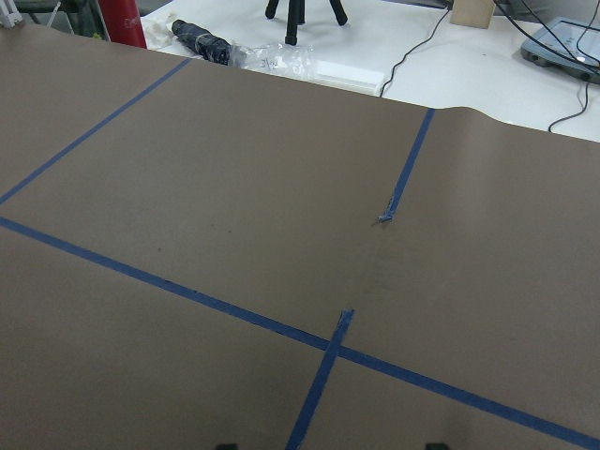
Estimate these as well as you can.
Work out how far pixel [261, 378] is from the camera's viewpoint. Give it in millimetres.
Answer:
The depth of pixel [261, 378] is 341 millimetres.
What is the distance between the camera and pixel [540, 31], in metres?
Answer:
Along the camera's viewing axis, pixel [540, 31] is 0.973 metres out.
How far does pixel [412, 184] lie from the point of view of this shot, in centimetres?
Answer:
Measured from the camera, pixel [412, 184] is 50.1 centimetres away.
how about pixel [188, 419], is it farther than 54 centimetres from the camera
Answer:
No.
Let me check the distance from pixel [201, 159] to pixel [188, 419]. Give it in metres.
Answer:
As the crow flies, pixel [201, 159] to pixel [188, 419] is 0.312 metres.
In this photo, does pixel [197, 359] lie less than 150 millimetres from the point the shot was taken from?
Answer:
No.
